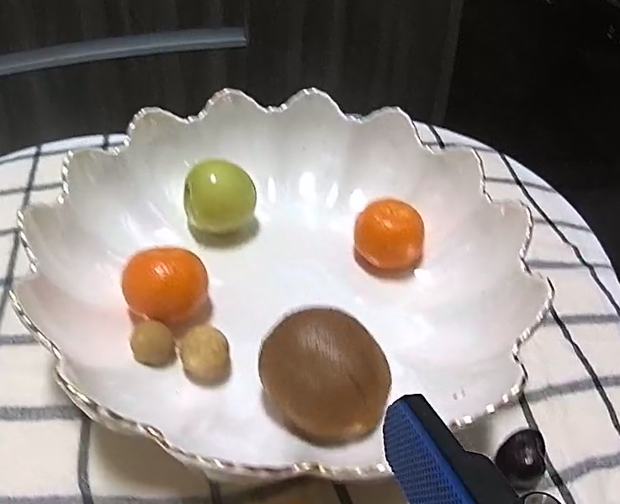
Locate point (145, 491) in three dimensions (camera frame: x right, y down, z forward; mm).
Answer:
(-73, 114, 216)

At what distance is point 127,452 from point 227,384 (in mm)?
63

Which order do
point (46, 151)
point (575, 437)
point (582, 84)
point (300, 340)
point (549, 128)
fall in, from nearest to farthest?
1. point (300, 340)
2. point (575, 437)
3. point (46, 151)
4. point (582, 84)
5. point (549, 128)

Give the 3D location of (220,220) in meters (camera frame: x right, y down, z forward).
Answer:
(-0.055, -0.019, 0.317)

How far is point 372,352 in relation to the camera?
0.766 ft

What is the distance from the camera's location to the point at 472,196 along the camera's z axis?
32.4 centimetres

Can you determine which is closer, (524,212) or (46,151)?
(524,212)

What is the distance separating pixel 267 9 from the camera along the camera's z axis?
32.31 inches

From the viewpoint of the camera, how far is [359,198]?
1.221 feet

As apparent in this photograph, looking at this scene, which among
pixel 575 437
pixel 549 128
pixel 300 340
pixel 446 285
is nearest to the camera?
pixel 300 340

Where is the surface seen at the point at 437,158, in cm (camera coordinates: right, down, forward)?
(8.9, -6.3, 34.6)

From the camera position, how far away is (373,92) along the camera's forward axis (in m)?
0.984

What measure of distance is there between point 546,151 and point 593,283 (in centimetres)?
45.1

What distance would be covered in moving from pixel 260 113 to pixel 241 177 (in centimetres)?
7.3

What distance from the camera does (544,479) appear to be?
0.239 m

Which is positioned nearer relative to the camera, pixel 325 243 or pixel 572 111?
pixel 325 243

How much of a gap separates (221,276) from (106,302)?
7.4cm

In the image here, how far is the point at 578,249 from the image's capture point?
0.382 meters

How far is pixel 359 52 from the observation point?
0.917 meters

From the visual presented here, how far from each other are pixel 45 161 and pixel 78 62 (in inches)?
18.59

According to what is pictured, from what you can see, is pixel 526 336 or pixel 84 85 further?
pixel 84 85

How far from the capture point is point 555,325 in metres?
0.321

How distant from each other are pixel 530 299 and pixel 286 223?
17.8 cm
